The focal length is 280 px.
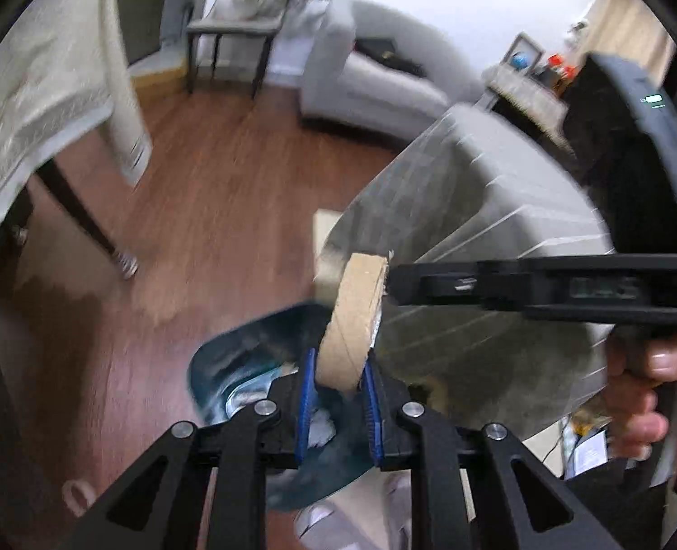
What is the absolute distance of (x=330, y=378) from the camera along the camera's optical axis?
0.355ft

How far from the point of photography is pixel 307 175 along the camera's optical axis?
94.1 centimetres

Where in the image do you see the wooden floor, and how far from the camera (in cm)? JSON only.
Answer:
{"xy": [204, 212], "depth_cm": 72.5}

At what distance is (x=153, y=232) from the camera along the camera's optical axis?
0.639m

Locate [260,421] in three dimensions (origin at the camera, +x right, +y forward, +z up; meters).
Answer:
(-0.023, 0.071, -0.043)

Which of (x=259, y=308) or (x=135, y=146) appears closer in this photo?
(x=135, y=146)

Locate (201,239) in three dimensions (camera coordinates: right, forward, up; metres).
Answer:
(-0.366, 0.677, 0.097)

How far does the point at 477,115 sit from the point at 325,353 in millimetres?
415

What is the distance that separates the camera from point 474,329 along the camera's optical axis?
230 millimetres

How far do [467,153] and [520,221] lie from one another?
0.088 m

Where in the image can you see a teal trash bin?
(232, 361)

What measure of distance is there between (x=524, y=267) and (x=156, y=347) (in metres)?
0.646

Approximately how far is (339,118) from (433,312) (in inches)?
40.57

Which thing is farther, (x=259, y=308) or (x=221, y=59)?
(x=221, y=59)

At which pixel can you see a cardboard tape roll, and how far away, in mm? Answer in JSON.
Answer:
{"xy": [351, 322], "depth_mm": 112}

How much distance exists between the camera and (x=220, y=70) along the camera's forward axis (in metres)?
1.207

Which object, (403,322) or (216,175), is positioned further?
(216,175)

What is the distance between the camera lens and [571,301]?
0.056 metres

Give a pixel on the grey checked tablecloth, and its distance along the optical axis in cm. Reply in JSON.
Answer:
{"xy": [485, 203], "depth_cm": 20.1}

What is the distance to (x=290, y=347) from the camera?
52.1cm

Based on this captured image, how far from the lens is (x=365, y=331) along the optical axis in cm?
10.9
